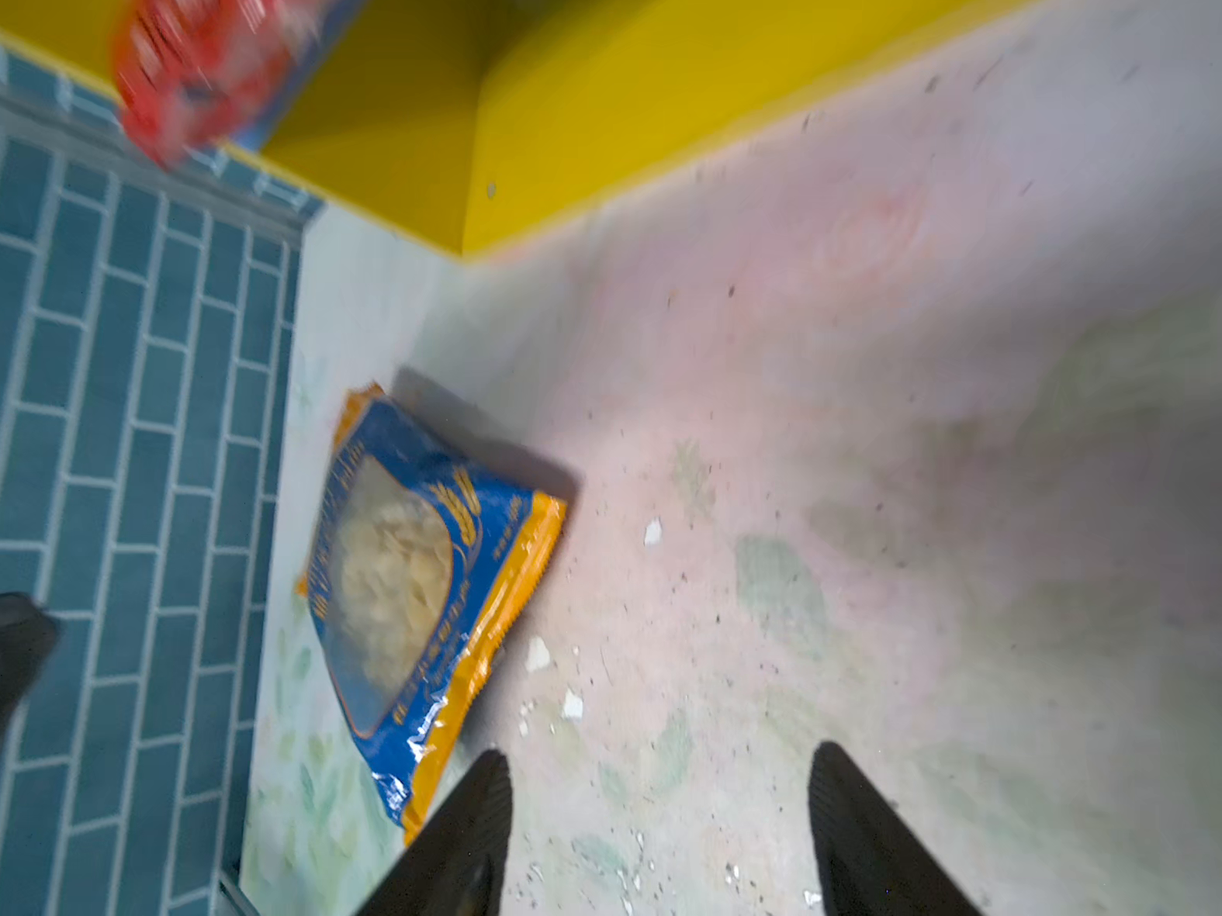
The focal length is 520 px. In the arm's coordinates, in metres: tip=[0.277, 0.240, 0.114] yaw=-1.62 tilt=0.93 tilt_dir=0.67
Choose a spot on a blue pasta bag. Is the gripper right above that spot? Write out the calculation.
Blue pasta bag: pixel (418, 580)
Spot straight below the gripper: (862, 677)
Offset right in the image ~ -0.235 m
Offset up in the image ~ 0.028 m
Image right, in the arm's axes = (cos(yaw), sin(yaw)) = (cos(-1.62), sin(-1.62)) = (-0.049, -0.999)
Image up, in the arm's axes = (-sin(yaw), cos(yaw)) = (0.999, -0.049)
Move = offset right * image right + offset up * image up = -0.235 * (-0.049, -0.999) + 0.028 * (0.999, -0.049) = (0.039, 0.233) m
Target = tip + move = (0.277, 0.240) + (0.039, 0.233) = (0.316, 0.473) m
Length of the move = sqrt(0.039**2 + 0.233**2) = 0.236 m
Lined up (within 0.02 m)? 0.236 >= 0.02, so no
